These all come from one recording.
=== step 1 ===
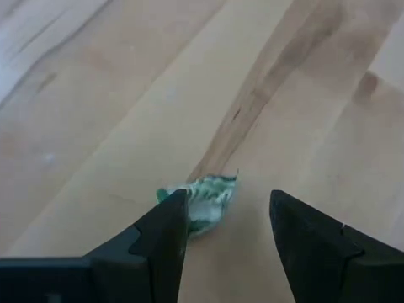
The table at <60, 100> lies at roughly 15.7 cm from the camera.
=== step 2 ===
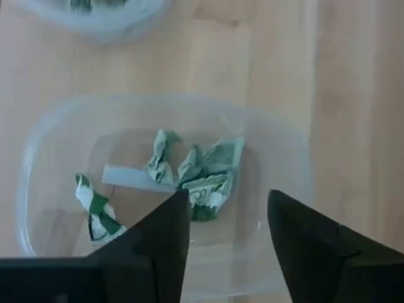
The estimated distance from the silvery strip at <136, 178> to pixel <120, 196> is 1.6 cm.
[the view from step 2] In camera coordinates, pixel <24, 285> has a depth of 3.6 cm.
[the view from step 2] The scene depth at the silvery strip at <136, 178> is 19.2 cm.
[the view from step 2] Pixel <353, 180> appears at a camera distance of 20.4 cm.
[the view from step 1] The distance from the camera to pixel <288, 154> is 14.6 cm.
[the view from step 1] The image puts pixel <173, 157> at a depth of 14.8 cm.
